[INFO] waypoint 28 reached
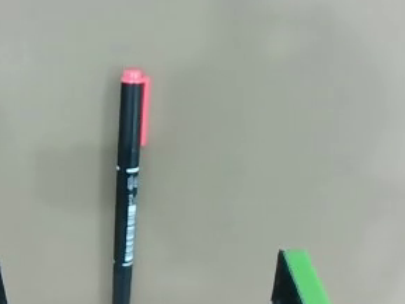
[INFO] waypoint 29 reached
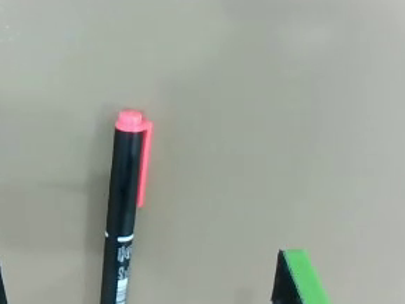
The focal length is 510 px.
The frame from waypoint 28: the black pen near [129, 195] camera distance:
0.25 metres
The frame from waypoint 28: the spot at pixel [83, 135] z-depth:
0.25 metres
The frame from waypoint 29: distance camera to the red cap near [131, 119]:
0.18 metres
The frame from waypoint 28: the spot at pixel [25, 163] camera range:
0.25 metres
